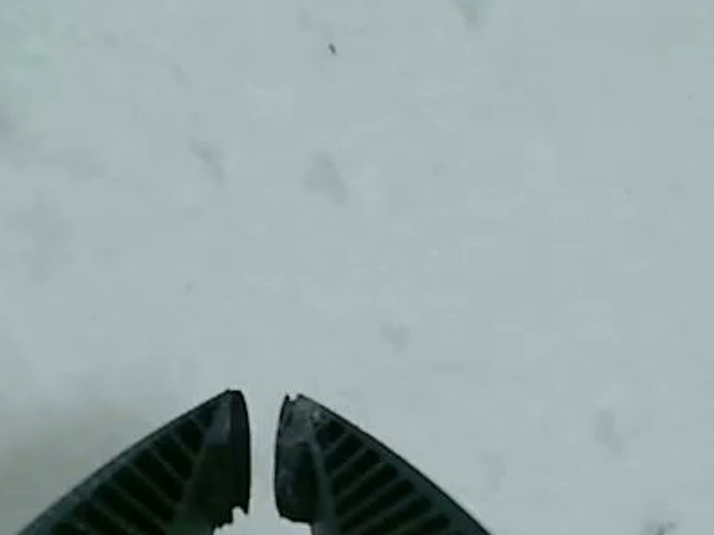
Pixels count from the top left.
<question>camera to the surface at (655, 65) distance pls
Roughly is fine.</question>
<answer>18 centimeters</answer>
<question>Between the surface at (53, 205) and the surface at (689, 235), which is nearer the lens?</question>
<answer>the surface at (53, 205)</answer>
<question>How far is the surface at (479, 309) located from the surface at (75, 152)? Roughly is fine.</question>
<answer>8 centimeters</answer>
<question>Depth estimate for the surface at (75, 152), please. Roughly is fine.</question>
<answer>15 centimeters</answer>
